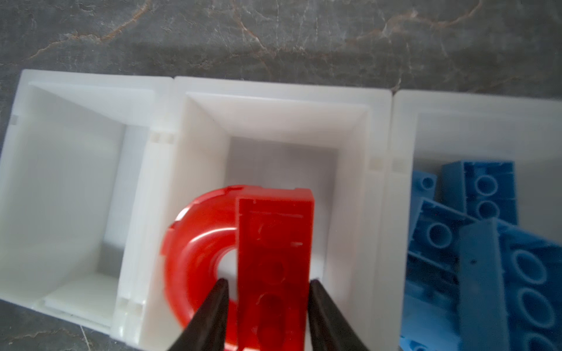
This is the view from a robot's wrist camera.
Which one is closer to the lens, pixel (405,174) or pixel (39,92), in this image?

pixel (405,174)

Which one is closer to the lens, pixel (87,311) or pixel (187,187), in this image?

pixel (187,187)

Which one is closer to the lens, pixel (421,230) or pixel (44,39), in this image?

pixel (421,230)

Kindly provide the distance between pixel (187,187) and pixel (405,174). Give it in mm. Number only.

119

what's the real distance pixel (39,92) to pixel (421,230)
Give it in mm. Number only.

270

